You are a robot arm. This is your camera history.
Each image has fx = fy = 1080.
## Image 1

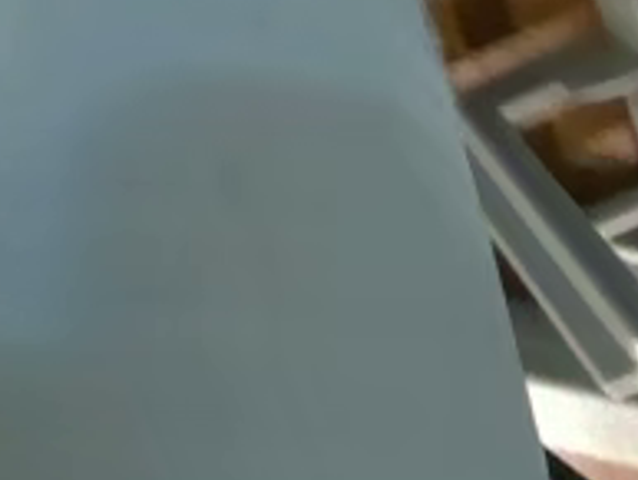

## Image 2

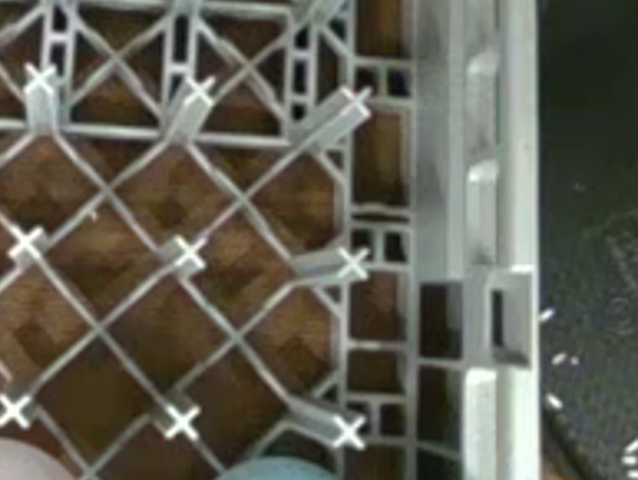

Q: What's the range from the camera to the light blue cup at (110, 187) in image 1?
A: 6 cm
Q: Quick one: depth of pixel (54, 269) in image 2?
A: 41 cm
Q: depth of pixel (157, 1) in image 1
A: 7 cm
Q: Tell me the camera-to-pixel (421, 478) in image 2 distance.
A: 44 cm
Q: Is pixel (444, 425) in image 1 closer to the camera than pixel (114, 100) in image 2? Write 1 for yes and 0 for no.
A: 1
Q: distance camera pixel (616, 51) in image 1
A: 22 cm
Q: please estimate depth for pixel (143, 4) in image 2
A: 43 cm
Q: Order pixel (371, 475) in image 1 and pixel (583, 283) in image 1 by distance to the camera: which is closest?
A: Pixel (371, 475) in image 1
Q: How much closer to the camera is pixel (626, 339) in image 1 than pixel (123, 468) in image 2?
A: 25 cm
